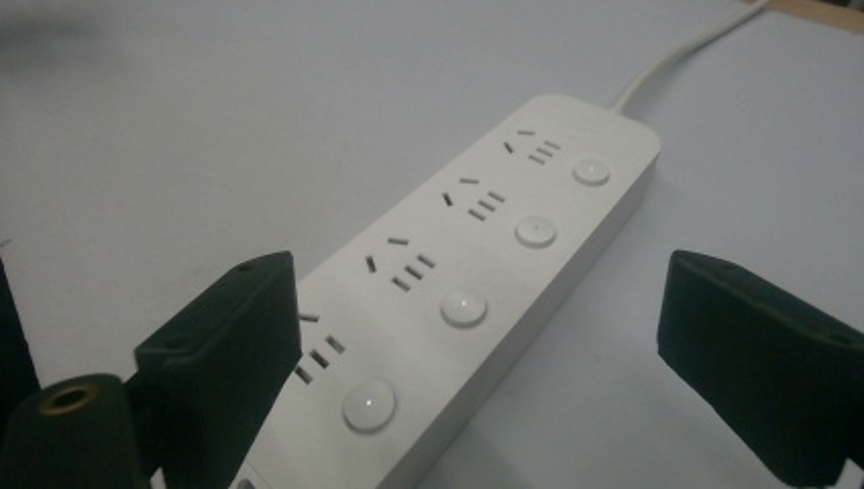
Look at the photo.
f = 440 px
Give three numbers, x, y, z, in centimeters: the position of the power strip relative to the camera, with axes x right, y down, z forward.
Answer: [0.0, 1.9, 14.7]
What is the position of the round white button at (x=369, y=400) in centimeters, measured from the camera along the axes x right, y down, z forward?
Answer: [-1.7, 4.4, 12.4]
